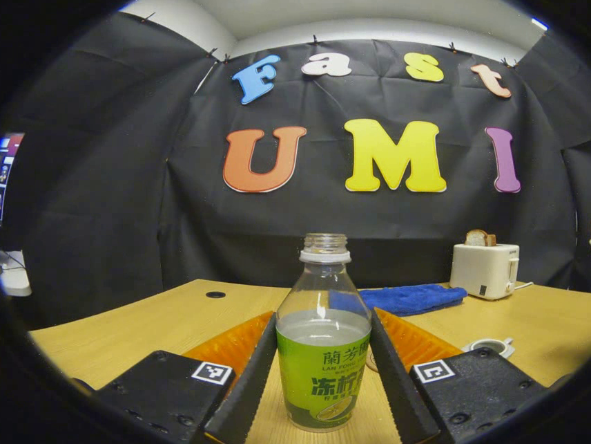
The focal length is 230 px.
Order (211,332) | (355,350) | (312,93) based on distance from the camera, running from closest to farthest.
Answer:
(355,350)
(211,332)
(312,93)

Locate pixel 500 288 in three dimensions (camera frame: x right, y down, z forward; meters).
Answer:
(0.468, 0.178, 0.322)

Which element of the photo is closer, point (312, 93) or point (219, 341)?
point (219, 341)

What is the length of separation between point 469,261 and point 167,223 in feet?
2.988

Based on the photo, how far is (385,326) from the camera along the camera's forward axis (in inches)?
4.38

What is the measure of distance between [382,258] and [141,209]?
74.9cm

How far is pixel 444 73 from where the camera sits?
0.563m

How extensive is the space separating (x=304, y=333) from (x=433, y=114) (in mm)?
834

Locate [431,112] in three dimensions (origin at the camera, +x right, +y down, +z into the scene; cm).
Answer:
(46.4, -44.5, 58.0)

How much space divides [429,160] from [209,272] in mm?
798

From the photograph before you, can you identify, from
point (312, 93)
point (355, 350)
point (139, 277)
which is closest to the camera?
point (355, 350)

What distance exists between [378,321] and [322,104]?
0.759 m

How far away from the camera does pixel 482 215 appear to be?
20.92 inches

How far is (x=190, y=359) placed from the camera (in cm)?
7.2

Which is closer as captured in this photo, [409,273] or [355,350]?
[355,350]

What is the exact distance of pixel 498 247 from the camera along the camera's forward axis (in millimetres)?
348

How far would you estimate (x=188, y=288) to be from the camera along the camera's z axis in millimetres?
512

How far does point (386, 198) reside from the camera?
57.8 cm

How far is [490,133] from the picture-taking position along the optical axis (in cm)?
51.5

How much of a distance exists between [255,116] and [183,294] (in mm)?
683

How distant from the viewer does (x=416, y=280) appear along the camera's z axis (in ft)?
1.844

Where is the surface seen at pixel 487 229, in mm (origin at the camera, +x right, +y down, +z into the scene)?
(631, 31, 526)

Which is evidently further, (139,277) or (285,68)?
(285,68)
